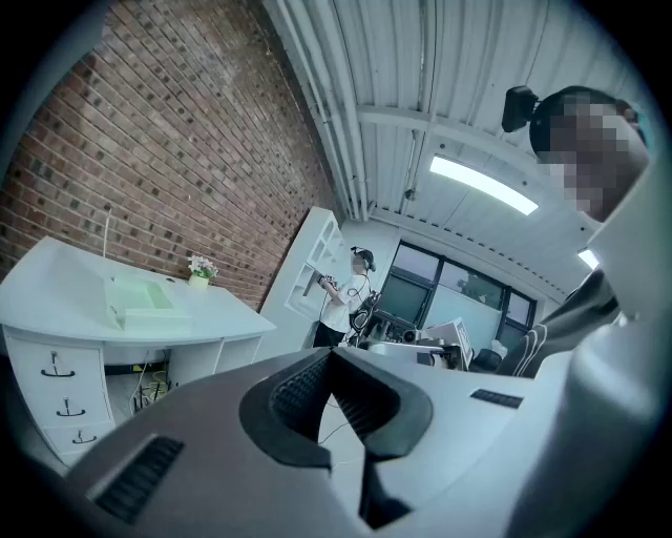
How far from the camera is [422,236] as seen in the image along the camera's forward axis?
2668mm

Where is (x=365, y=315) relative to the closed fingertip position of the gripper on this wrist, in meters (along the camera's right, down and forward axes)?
(0.301, 0.398, 1.373)

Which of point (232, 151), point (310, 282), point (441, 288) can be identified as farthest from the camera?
point (441, 288)

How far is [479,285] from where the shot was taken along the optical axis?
2.549 m

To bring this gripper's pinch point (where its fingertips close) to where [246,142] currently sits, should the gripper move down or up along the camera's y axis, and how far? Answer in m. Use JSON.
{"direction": "up", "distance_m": 0.925}

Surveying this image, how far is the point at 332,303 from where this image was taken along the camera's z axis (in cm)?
153.3

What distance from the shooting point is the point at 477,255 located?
2.312 metres

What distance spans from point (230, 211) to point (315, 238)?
880 mm

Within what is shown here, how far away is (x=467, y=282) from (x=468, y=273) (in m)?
0.181

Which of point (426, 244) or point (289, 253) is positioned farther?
point (426, 244)

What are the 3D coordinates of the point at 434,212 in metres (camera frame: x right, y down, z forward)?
(1.665, -0.942, 2.296)

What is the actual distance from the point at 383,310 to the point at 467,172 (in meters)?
2.442

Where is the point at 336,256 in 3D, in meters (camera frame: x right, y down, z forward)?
(0.038, -0.190, 2.416)

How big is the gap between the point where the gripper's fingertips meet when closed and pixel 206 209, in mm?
1154

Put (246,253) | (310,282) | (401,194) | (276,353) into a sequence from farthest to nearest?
(401,194) > (310,282) > (276,353) > (246,253)

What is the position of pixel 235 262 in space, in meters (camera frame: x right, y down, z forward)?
(-0.810, -0.059, 1.183)

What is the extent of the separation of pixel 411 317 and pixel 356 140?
2.869m

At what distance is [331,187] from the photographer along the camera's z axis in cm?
212.0

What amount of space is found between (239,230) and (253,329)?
0.781 metres

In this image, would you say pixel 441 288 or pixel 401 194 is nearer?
pixel 401 194

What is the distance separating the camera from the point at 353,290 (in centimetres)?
148.3

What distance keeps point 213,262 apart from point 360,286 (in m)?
1.268

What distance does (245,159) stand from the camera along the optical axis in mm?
891

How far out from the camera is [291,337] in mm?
1465

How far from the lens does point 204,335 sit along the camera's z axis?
1.551 feet

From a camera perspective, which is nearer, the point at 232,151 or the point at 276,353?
the point at 232,151

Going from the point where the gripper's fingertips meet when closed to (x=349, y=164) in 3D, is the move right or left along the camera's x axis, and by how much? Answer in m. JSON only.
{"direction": "right", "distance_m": 0.173}
